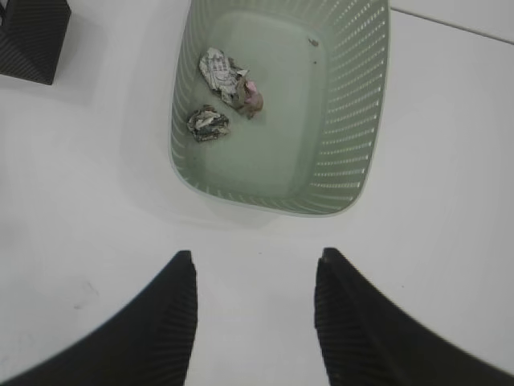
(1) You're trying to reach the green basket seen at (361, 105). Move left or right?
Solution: right
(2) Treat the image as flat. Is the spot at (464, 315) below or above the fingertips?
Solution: Below
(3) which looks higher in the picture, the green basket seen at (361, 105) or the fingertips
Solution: The green basket seen at (361, 105)
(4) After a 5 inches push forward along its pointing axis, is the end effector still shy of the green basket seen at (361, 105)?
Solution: Yep
